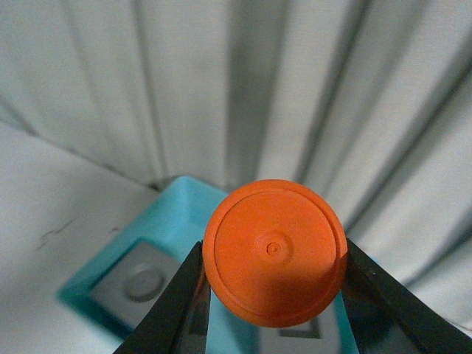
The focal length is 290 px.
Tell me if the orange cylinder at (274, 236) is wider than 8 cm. No.
